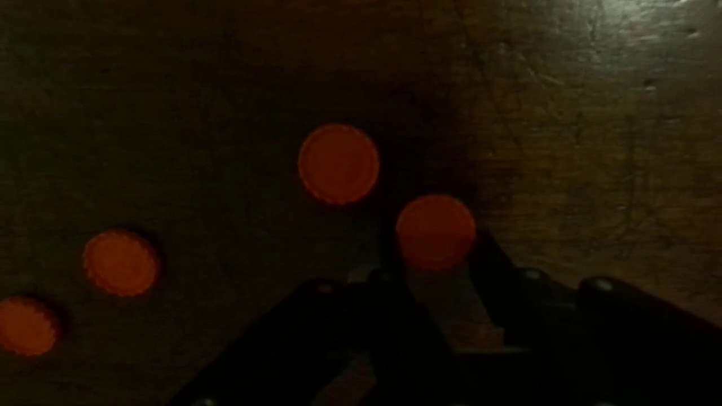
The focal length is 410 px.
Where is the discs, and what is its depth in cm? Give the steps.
Location: (435, 232)
Endpoints: (398, 241), (475, 222)
Apparent span = √((475 - 398)² + (241 - 222)²) = 79 px
Actual span ≈ 2.9 cm
Distance = focal length × actual span / apparent span = 410 × 2.9 / 79 = 15.1 cm
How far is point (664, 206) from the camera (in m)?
0.16
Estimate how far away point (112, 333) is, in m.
0.21
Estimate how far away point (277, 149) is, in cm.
16.3
